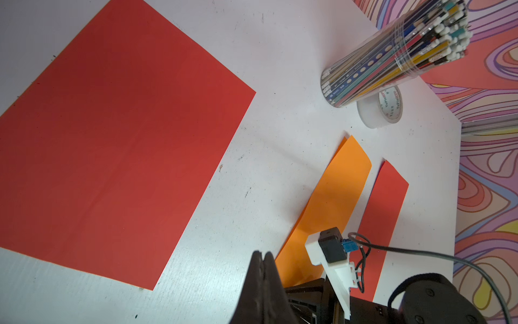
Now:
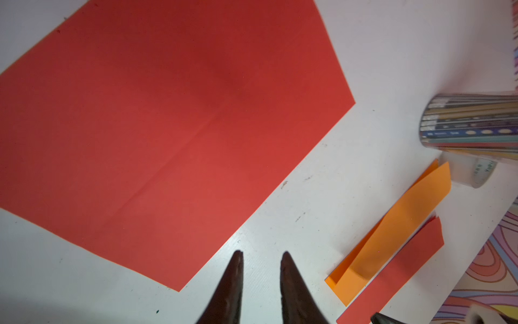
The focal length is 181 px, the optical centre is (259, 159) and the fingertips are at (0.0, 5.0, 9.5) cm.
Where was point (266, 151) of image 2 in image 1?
[194, 145]
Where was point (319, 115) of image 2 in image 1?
[228, 108]
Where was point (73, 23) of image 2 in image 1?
[24, 98]
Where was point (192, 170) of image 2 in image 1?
[135, 176]
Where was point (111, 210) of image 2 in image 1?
[71, 224]
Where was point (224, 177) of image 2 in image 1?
[165, 174]
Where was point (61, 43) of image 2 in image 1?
[17, 112]
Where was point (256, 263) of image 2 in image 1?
[222, 245]
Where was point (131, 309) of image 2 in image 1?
[109, 319]
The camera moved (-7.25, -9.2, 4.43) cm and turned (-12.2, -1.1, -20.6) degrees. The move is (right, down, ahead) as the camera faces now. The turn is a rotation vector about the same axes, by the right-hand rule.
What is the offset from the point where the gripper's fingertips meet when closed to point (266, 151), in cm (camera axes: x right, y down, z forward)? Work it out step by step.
Match in image 1: (194, 145)
Lens distortion: small
Corrected for the turn = (194, 145) rotated by (12.2, 1.1, 20.6) degrees = (211, 83)
Disparity in y = 83 - 151 = -68 px
Pixels from centre = 83 - 159 = -76 px
Depth = (focal length * move down - pixels from centre * move ahead) / disparity = (181 * (-9.2) - (-76) * 4.43) / (-68) = (-1665.2 - (-336.68)) / (-68) = -1328.52 / (-68) = 19.5 cm
Right of the camera = (x - centre x) * depth / focal length = (266 - 259) * 19.5 / 181 = 0.8 cm
Down from the camera = (y - centre y) * depth / focal length = (151 - 159) * 19.5 / 181 = -0.9 cm
Offset = (right, down, depth) - fingertips = (0.8, -0.9, 19.5) - (0.0, 5.0, 9.5) = (0.8, -5.9, 10.0) cm
Between the fingers? no
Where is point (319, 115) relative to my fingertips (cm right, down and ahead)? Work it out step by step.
Match in image 1: (228, 108)
Lens distortion: small
Corrected for the turn = (228, 108) rotated by (12.2, 1.1, 20.6) degrees = (258, 56)
Disparity in x = 258 - 319 = -61 px
Pixels from centre = 258 - 259 = -1 px
Depth = (focal length * move right - pixels from centre * move ahead) / disparity = (181 * (-7.25) - (-1) * 4.43) / (-61) = (-1312.25 - (-4.43)) / (-61) = -1307.82 / (-61) = 21.4 cm
Right of the camera ≈ 7.1 cm
Down from the camera ≈ -4.9 cm
Offset = (right, down, depth) - fingertips = (7.1, -4.9, 21.4) - (0.0, 5.0, 9.5) = (7.1, -9.9, 11.9) cm
Between the fingers? no
